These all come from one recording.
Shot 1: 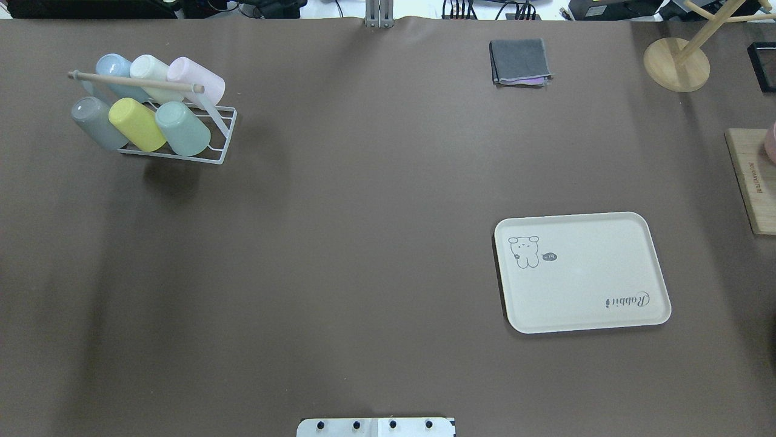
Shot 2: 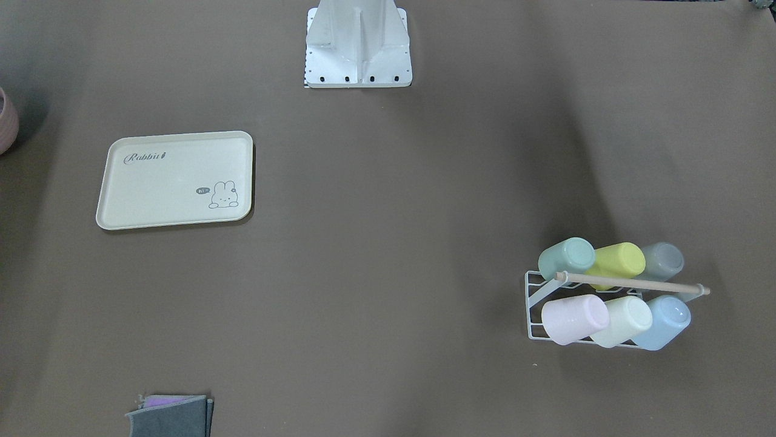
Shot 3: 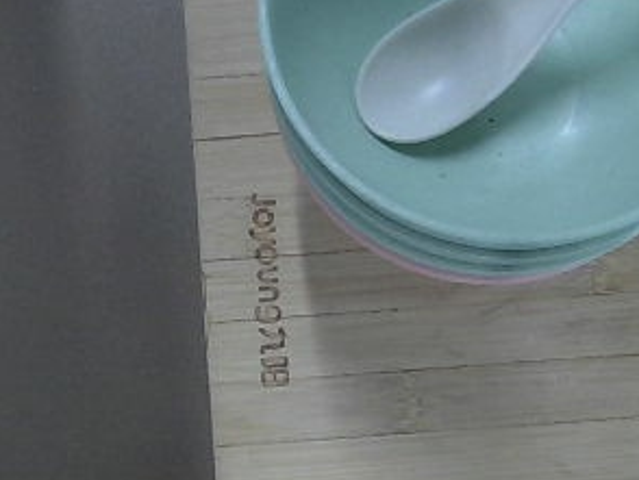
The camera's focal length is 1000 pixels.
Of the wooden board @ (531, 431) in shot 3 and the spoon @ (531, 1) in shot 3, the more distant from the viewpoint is the wooden board.
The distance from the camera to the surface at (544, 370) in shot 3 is 35.8 cm.
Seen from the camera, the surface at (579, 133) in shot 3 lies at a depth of 30.3 cm.
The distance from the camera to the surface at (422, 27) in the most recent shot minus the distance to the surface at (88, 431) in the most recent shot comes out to -7.2 cm.
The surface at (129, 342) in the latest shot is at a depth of 37.9 cm.
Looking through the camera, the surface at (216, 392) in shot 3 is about 35.9 cm away.
